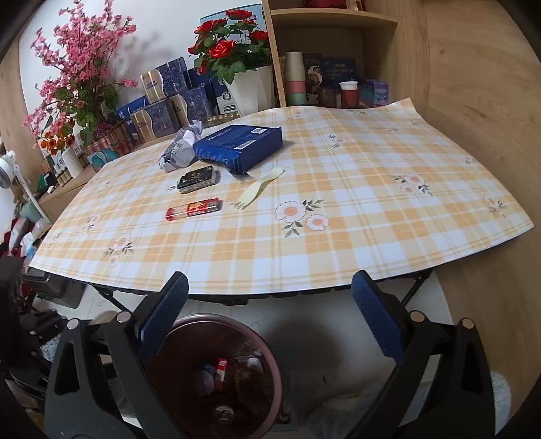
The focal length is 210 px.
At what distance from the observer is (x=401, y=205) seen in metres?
0.240

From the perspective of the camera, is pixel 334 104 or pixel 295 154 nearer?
pixel 295 154

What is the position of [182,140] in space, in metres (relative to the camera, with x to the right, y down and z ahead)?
(-0.194, -0.166, 0.405)

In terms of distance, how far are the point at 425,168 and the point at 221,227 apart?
36.1 cm

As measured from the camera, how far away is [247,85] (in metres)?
0.563

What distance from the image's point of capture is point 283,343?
559mm

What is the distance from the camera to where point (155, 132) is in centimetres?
80.2

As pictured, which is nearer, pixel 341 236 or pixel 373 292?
pixel 373 292

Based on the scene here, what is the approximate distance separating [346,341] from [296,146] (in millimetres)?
570

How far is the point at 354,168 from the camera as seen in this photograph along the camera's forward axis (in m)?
0.318

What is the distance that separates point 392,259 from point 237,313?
60.8 cm

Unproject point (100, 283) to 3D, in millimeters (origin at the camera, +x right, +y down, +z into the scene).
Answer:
(-245, 97, 213)

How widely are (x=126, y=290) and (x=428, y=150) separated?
597mm

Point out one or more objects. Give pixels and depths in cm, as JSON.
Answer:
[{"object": "black pack", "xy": [198, 181], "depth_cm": 33.0}, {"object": "crumpled paper", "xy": [183, 149], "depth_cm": 40.1}, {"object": "brown bin", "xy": [216, 319], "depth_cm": 32.8}, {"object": "checked tablecloth", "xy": [338, 236], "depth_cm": 22.1}, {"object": "blue box", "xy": [240, 145], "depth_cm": 34.3}, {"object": "cream spork", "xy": [259, 189], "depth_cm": 30.1}]

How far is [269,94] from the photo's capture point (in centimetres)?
61.7

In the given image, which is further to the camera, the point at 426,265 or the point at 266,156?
the point at 266,156

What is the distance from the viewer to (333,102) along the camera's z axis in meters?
0.638

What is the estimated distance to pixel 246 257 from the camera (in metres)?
0.221
